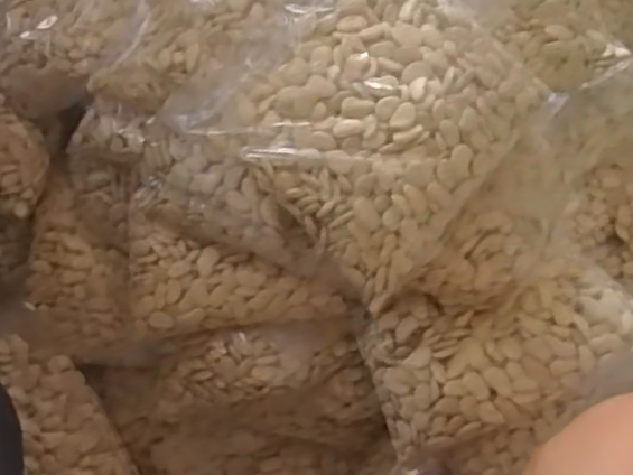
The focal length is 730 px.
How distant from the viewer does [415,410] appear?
23.42 inches

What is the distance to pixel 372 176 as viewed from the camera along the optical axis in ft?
1.693

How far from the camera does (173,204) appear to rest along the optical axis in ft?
1.967

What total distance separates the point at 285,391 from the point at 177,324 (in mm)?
107

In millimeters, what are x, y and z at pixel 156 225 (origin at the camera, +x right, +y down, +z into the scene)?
(-137, -10, 614)

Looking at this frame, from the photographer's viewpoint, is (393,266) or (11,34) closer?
(393,266)

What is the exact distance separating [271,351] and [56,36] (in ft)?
1.094

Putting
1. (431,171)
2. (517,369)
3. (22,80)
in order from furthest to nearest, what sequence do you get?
1. (22,80)
2. (517,369)
3. (431,171)

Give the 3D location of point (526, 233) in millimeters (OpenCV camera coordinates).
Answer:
(165, -4, 591)

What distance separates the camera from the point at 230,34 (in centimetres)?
55.2

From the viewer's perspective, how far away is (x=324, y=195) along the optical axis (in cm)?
52.0

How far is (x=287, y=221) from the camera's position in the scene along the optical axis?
0.587m

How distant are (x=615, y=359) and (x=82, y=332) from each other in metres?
0.460

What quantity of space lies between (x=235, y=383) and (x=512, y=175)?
285mm

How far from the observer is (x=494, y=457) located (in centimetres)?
61.4

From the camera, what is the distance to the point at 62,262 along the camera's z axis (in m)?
0.674

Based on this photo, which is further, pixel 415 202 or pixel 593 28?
pixel 593 28

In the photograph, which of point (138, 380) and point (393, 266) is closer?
point (393, 266)

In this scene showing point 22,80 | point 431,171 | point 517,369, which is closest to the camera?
point 431,171

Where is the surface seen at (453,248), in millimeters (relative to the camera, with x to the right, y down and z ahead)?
(102, 7, 559)

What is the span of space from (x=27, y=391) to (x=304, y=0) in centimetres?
41.9

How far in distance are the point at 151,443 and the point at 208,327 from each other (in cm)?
15.8

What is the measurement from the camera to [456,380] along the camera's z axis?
1.915 ft
